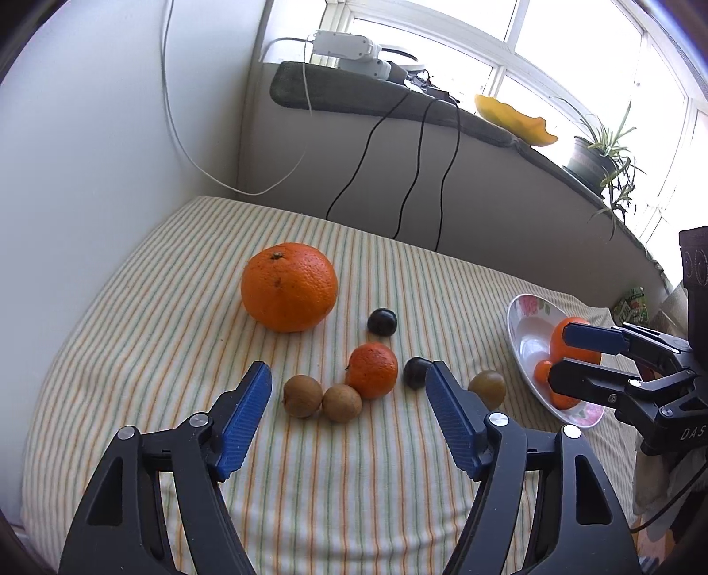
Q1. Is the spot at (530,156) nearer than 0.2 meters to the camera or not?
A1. no

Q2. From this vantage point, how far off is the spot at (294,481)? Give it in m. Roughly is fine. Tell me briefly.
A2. About 0.13 meters from the camera.

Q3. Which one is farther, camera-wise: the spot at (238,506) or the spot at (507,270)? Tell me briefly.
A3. The spot at (507,270), I'd say.

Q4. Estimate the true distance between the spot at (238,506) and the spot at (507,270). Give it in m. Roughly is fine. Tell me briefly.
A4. It comes to 0.64 meters.

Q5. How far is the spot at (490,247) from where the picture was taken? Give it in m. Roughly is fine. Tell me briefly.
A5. It's about 0.51 meters away.

